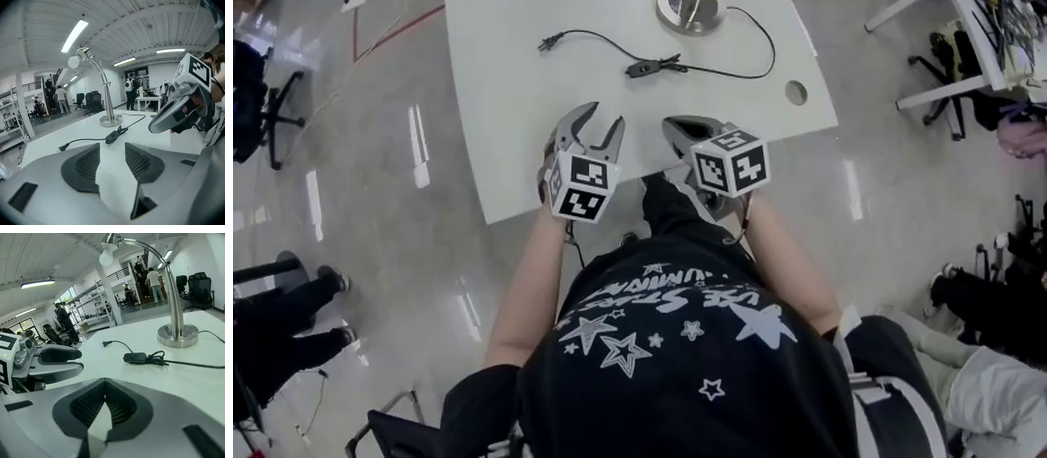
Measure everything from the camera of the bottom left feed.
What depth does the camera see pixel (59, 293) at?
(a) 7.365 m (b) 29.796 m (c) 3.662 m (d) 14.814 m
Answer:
(c)
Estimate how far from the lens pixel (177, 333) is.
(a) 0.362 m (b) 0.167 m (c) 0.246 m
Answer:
(c)
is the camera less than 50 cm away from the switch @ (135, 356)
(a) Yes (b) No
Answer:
(a)
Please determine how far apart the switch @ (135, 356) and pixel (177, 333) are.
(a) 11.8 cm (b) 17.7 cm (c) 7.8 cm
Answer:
(b)
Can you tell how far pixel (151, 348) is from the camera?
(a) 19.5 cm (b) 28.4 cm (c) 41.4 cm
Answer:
(b)
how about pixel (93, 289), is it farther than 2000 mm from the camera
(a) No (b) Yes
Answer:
(b)
